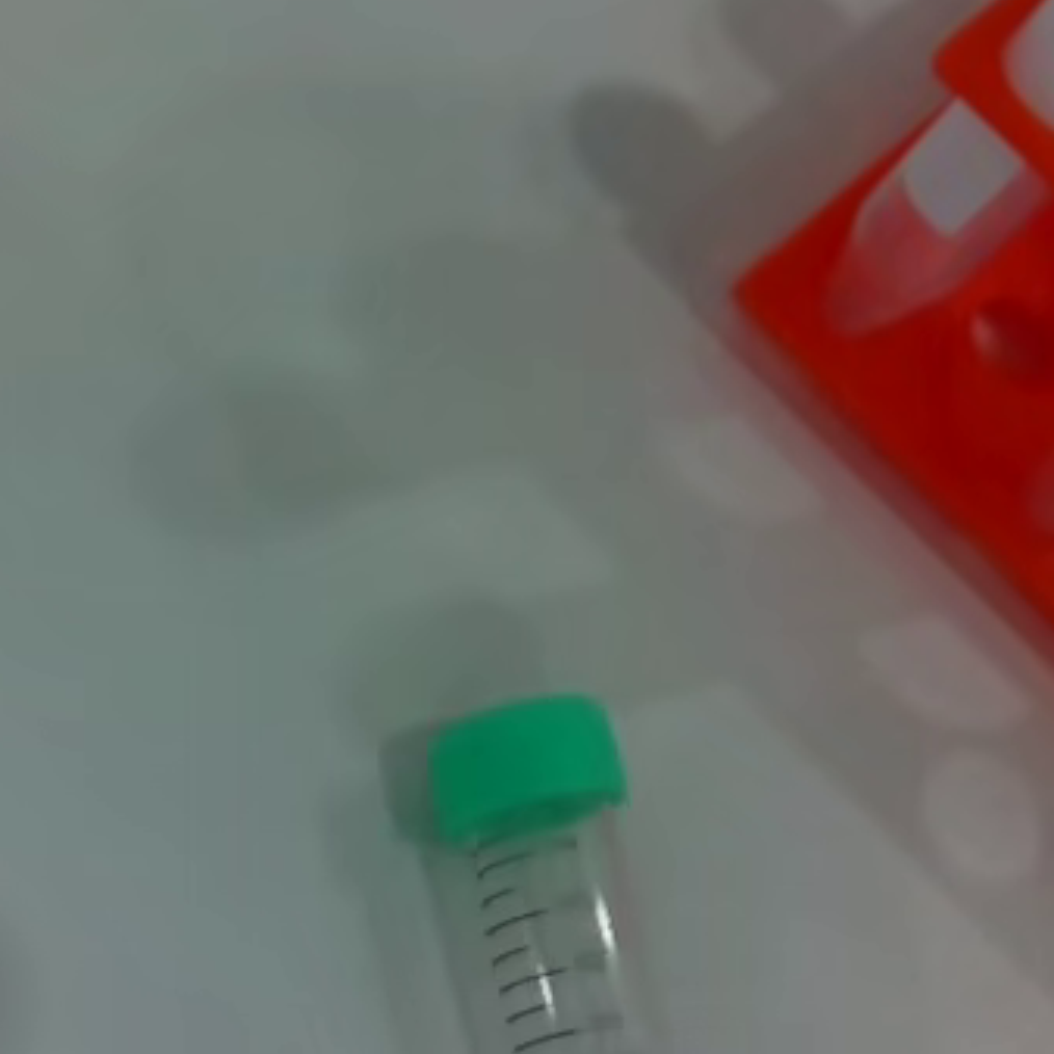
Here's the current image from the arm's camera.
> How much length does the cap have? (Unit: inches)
Approx. 0.8 inches
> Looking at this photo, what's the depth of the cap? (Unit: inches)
Approx. 7.6 inches
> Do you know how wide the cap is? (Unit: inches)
Approx. 0.5 inches
